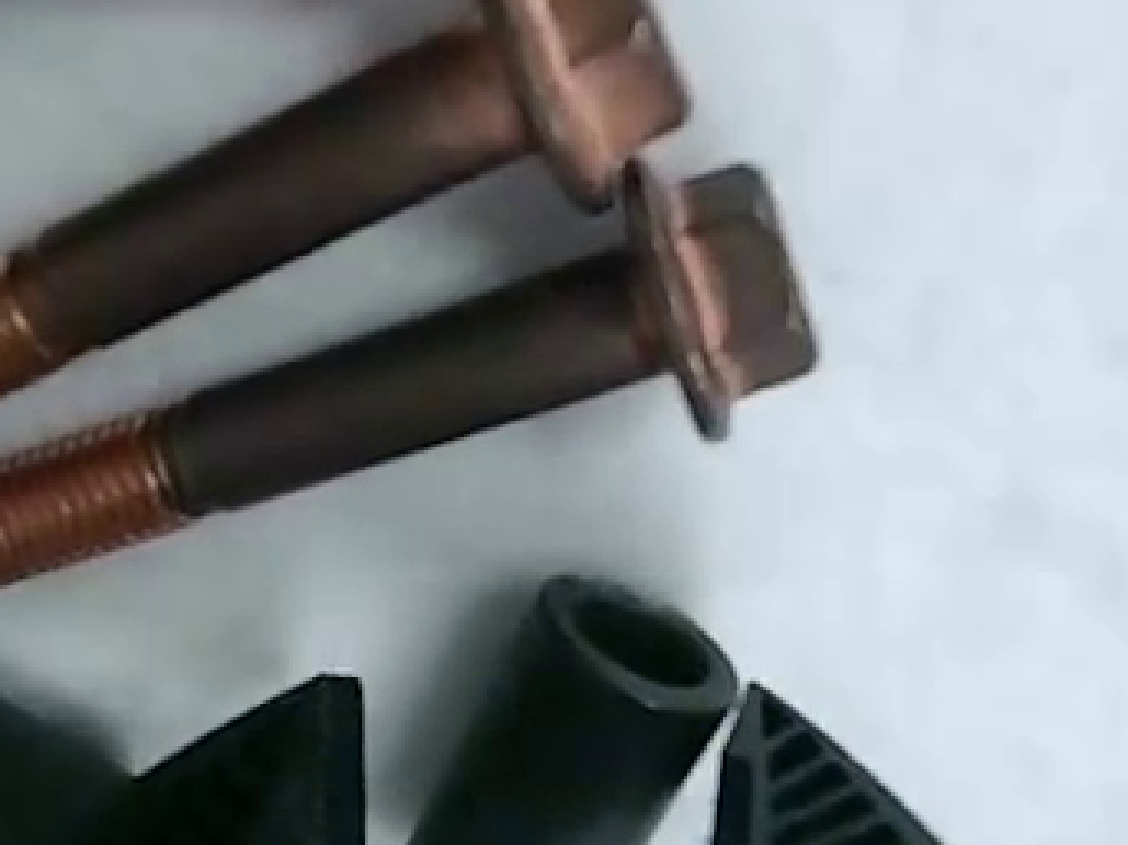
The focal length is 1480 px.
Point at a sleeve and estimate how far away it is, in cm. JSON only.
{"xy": [550, 784], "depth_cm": 11.4}
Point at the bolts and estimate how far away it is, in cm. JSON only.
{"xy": [205, 221], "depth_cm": 9.6}
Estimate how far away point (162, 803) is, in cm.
11.2
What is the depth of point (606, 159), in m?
0.09
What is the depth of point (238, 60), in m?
0.10
